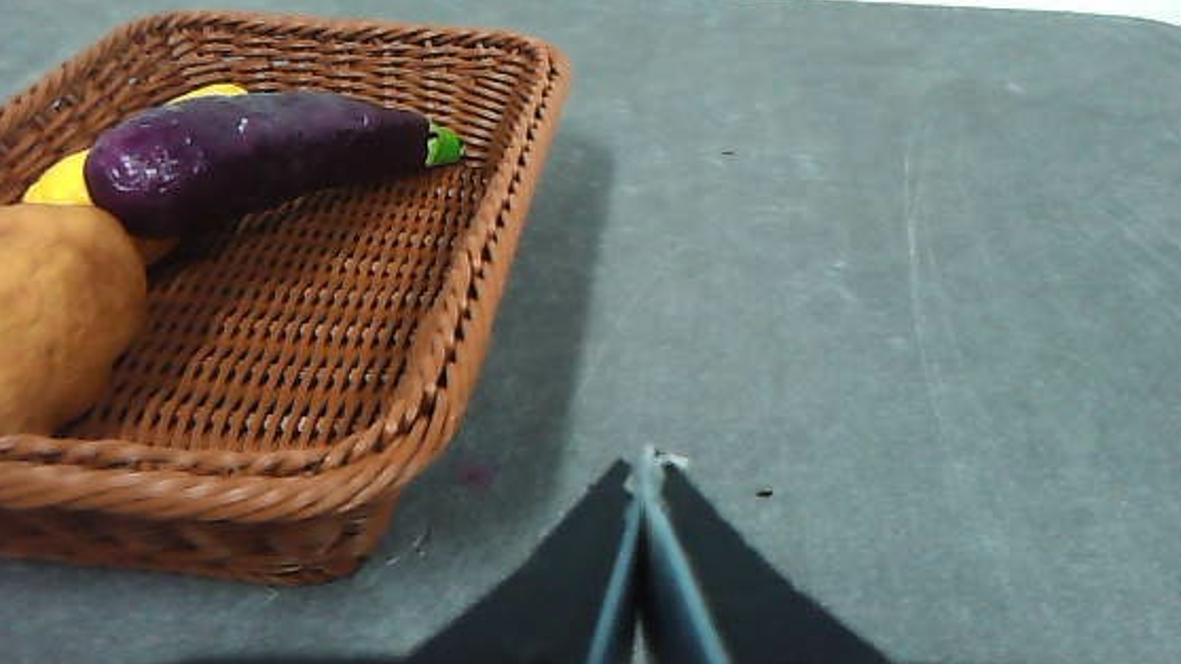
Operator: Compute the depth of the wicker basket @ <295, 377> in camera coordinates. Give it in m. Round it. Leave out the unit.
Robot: 0.29
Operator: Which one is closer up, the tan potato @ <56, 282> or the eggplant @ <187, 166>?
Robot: tan potato
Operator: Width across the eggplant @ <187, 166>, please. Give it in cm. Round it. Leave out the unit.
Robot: 4
